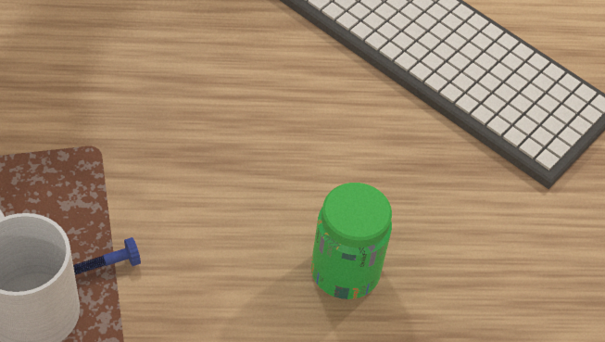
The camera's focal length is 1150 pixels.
Query: How far off is the jar at (351, 240) from the keyboard at (434, 46)? I need it in inches.
Result: approximately 12.2 inches
Query: What's the distance between the bolt at (111, 258) and point (423, 74)? I need it in inches.
Result: approximately 14.1 inches
Query: Which is nearer in depth, the mug at (21, 267) or the keyboard at (434, 46)?
Result: the mug
Query: Looking at this photo, what's the depth of the bolt at (111, 258)? I need it in inches.
Result: approximately 38.4 inches
Query: How far from the camera would you say the jar at (351, 240) is? I need it in inches.
Result: approximately 35.8 inches
Query: please estimate depth for point (552, 259)
I need it in inches.
Result: approximately 40.4 inches
Query: I need to know which of point (373, 251) and point (399, 173) is farther from the camera.
Result: point (399, 173)
Query: From the camera, how far is point (89, 53)? I need it in inches.
Result: approximately 44.4 inches
